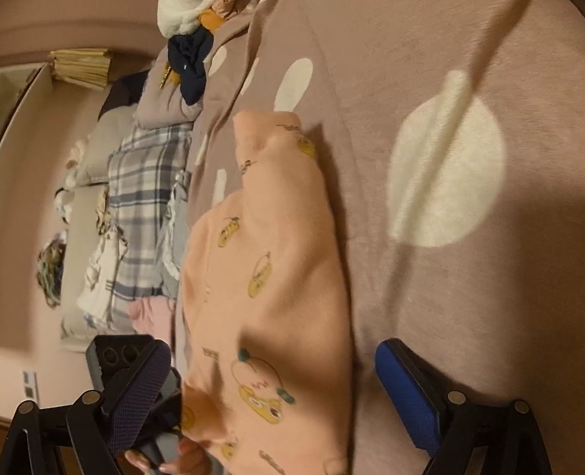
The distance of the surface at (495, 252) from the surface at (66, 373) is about 54.1 in.
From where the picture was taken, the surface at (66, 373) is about 28.9 in away.
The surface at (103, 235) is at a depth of 29.2 in.
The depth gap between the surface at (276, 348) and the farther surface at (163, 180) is 23.8 in.
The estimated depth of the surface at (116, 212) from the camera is 28.6 in.
